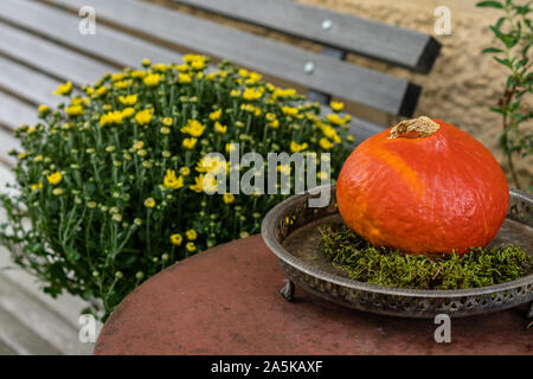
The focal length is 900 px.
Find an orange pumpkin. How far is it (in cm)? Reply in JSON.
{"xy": [423, 190], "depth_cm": 90.2}
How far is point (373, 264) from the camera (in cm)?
91.8
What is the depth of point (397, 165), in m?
0.914
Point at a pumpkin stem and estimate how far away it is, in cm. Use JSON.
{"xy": [415, 127], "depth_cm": 92.1}
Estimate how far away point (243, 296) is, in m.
0.973
